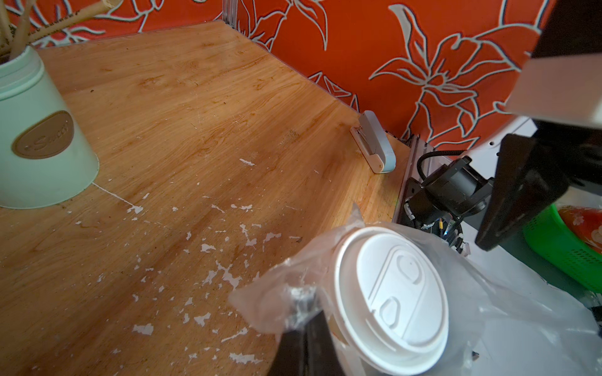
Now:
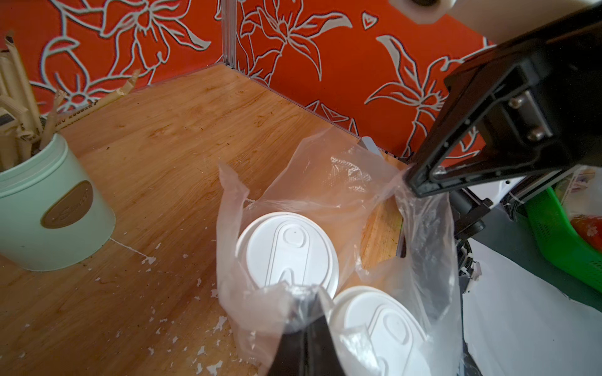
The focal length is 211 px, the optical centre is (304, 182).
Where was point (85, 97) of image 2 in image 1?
[66, 34]
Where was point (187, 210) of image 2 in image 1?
[178, 164]
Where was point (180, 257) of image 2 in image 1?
[169, 210]
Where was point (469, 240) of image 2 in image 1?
[462, 223]
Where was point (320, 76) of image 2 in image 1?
[325, 45]
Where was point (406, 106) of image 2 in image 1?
[412, 85]
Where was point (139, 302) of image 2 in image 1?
[123, 250]
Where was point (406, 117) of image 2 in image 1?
[410, 97]
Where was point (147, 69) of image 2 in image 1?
[138, 13]
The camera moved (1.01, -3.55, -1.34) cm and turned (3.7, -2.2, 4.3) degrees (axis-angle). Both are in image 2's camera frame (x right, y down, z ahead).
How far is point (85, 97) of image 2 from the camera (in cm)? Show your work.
Same point in image 1: (66, 34)
Lens distortion: small, but non-square pixels can throw off triangulation
Estimated depth: about 44.5 cm
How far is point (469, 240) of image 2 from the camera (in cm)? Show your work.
Same point in image 1: (462, 223)
Lens distortion: small
With the camera's turn undone = (462, 223) rotated by (-3.7, 2.2, -4.3) degrees = (481, 226)
Parallax in y = 226 - 240 = -14 px
Pixels from centre = 226 - 182 = 44 px
Depth = (focal length * move down - pixels from centre * move ahead) / parallax = (211 * (-3.55) - 44 * (-1.34)) / (-14) = (-749.05 - (-58.96)) / (-14) = -690.09 / (-14) = 49.3 cm
